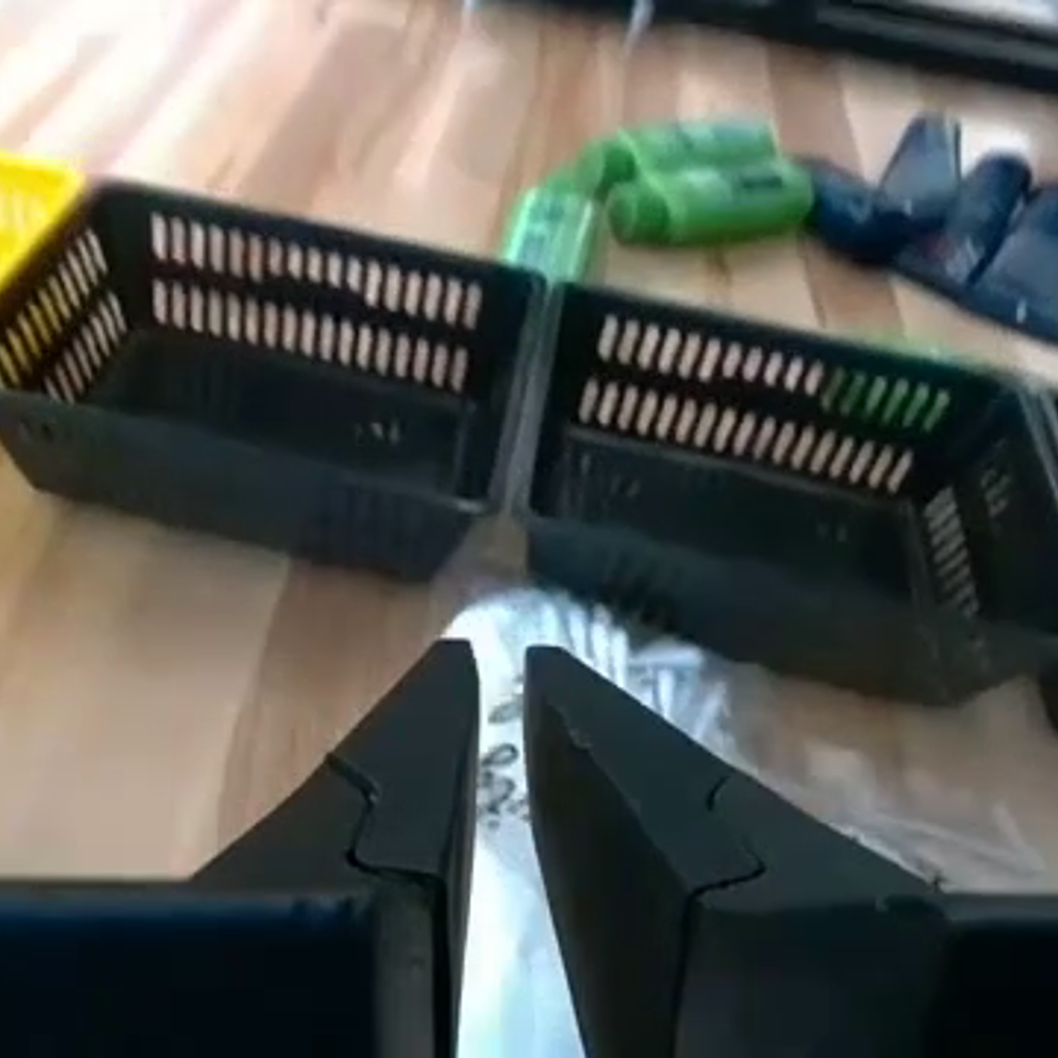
Q: Which is the more faraway one, the bottle at (x=695, y=207) or the black tray at (x=233, y=368)?
A: the bottle
Q: Set the gripper width for the bottle at (x=695, y=207): how wide is it?
A: 1.2 inches
